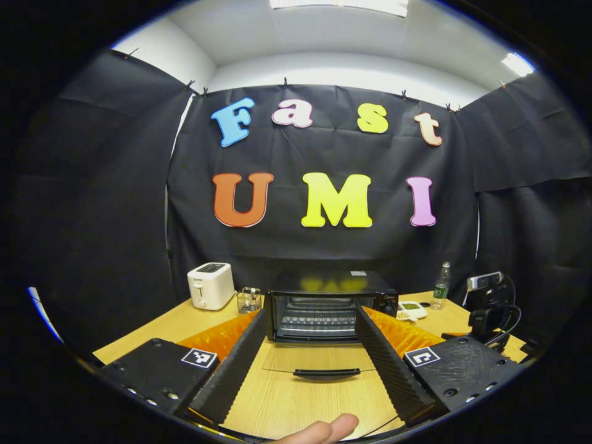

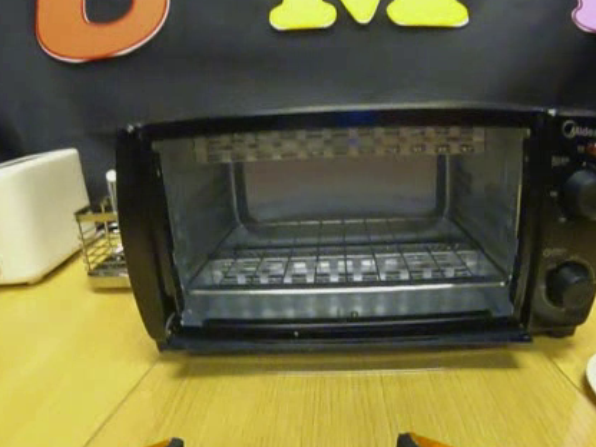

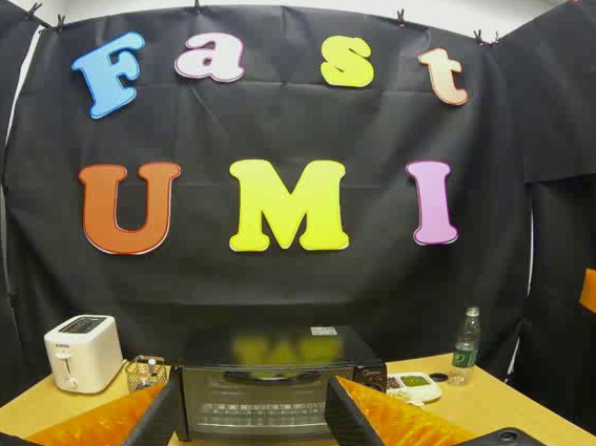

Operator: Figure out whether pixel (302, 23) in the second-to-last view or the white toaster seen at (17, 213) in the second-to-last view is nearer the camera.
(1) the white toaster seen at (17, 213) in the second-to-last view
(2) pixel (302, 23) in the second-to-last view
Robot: (1) the white toaster seen at (17, 213) in the second-to-last view
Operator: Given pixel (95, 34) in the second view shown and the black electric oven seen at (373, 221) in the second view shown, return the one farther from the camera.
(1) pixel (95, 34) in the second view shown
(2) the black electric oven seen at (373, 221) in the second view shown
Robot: (1) pixel (95, 34) in the second view shown
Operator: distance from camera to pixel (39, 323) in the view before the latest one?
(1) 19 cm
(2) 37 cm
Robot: (2) 37 cm
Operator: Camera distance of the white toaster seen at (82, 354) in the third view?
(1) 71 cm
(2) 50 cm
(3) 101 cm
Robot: (2) 50 cm
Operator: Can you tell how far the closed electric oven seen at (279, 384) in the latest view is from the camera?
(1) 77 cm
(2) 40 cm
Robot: (2) 40 cm
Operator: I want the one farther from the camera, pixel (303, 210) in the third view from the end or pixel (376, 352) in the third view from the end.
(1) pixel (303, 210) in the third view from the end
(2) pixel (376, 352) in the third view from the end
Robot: (1) pixel (303, 210) in the third view from the end
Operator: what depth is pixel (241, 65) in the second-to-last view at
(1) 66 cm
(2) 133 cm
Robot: (1) 66 cm
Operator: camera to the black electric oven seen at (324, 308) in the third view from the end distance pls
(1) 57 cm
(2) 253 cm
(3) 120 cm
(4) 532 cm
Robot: (1) 57 cm
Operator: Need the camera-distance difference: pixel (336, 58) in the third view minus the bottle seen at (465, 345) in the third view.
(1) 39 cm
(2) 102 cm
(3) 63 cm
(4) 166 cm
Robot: (1) 39 cm
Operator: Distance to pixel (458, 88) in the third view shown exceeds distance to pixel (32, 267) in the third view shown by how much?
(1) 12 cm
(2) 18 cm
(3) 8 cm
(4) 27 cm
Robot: (4) 27 cm
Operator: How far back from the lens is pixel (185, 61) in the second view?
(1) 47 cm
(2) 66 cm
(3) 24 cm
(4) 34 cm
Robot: (2) 66 cm
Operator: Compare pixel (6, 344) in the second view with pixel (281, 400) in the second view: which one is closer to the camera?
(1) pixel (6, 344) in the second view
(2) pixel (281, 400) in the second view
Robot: (2) pixel (281, 400) in the second view
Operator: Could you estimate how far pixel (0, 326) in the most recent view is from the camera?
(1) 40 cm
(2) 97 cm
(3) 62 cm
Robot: (3) 62 cm
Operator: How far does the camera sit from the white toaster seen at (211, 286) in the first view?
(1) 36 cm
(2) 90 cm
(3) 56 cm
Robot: (3) 56 cm
